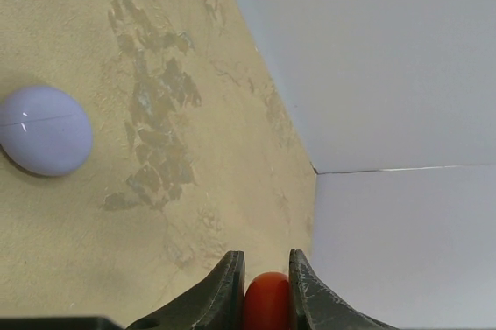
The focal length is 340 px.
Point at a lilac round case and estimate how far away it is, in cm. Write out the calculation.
Location: (46, 129)
Endpoints: (46, 86), (46, 175)
Apparent span = 175 - 86 = 89 px
Actual span: about 4.9 cm
Depth = focal length * actual span / apparent span = 340 * 4.9 / 89 = 18.7 cm
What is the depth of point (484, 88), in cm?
58.9
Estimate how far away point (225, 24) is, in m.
0.425
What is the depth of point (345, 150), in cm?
80.3
